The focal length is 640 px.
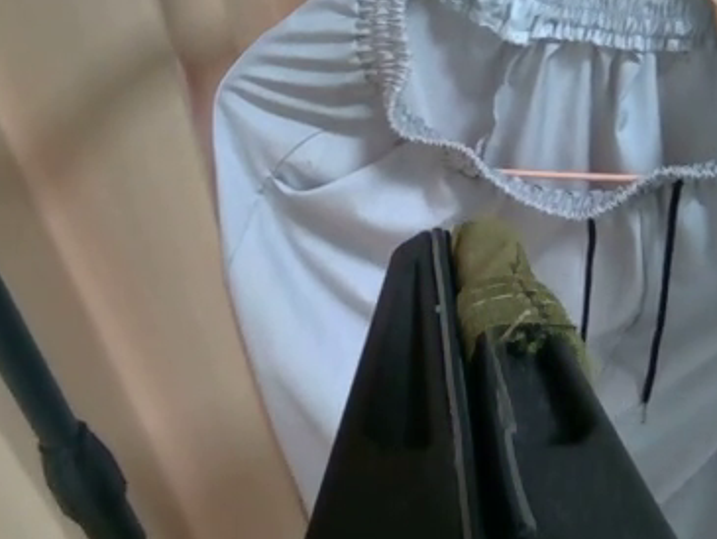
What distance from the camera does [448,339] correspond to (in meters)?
0.098

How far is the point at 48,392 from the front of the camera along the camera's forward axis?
31.8 centimetres

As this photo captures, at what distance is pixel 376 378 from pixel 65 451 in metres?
0.291

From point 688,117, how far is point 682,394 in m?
0.177

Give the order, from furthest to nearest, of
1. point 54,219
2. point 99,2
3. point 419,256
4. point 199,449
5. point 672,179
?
1. point 199,449
2. point 54,219
3. point 99,2
4. point 672,179
5. point 419,256

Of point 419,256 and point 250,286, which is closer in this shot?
point 419,256

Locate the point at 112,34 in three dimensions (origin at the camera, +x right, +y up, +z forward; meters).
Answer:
(-0.158, 0.151, 0.427)

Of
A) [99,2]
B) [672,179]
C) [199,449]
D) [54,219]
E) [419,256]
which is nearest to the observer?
[419,256]

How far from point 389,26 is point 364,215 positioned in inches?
4.93

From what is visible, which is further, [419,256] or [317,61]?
[317,61]

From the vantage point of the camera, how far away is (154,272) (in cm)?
53.8

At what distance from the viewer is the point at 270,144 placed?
0.455m

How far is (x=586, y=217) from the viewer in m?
0.341

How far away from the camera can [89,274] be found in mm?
547

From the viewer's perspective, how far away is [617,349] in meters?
0.404

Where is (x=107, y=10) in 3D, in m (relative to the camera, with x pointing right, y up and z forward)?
(-0.159, 0.163, 0.420)

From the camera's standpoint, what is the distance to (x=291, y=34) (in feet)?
1.294

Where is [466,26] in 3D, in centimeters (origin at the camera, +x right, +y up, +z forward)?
(6.2, 14.0, 37.1)

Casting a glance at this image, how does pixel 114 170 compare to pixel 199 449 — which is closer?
pixel 114 170

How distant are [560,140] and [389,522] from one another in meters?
0.353

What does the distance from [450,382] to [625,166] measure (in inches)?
12.83

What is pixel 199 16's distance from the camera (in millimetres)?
440

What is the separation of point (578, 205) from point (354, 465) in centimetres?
30.4
